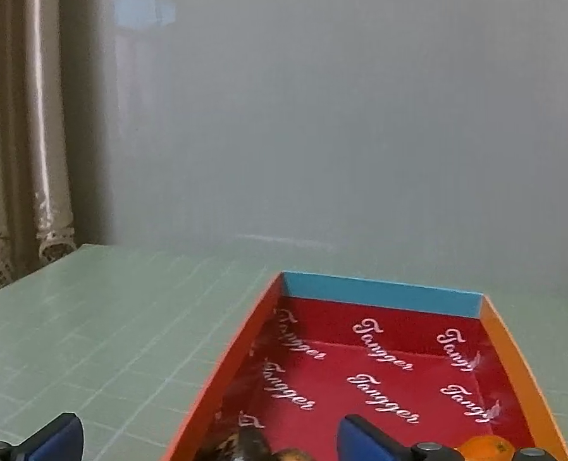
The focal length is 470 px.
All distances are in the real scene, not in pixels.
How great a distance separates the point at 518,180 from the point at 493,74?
133 mm

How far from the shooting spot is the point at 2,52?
0.571 m

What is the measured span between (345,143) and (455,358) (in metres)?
0.320

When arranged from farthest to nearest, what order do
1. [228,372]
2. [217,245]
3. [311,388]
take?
1. [217,245]
2. [311,388]
3. [228,372]

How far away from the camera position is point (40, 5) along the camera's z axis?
0.570m

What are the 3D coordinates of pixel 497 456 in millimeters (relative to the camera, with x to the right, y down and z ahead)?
(105, 100, 188)

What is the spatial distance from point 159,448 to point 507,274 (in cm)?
48.9

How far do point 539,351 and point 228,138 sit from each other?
18.01 inches

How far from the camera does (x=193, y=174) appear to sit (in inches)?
25.57

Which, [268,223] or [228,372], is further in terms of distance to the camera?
[268,223]

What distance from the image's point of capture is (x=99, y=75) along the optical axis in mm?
656

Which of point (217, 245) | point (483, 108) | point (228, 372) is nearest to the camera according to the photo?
point (228, 372)

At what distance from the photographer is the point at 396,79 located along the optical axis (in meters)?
0.558

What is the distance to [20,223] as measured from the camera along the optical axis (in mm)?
629

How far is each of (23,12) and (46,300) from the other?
18.16 inches

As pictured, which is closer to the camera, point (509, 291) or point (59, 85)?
point (509, 291)

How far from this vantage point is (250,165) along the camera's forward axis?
2.057 feet

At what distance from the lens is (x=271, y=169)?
62.1 centimetres

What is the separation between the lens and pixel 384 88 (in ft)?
1.851

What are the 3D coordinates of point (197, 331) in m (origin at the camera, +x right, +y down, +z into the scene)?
(-0.073, 0.085, 0.386)

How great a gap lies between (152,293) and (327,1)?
1.383 feet

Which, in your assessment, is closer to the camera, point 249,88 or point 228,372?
point 228,372

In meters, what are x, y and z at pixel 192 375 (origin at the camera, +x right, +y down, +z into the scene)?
(-0.063, 0.101, 0.316)
